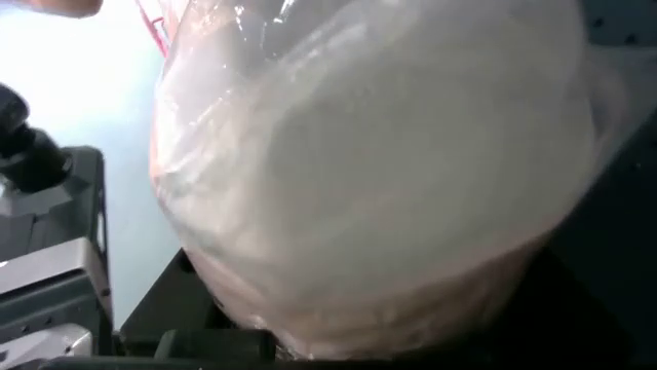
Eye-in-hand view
The surface at (73, 326) and the surface at (16, 186) are 9 in apart.
The surface at (34, 144) and the surface at (79, 226) are 5 in apart.
From the viewpoint of this photo, the surface at (59, 233) is 18 in away.
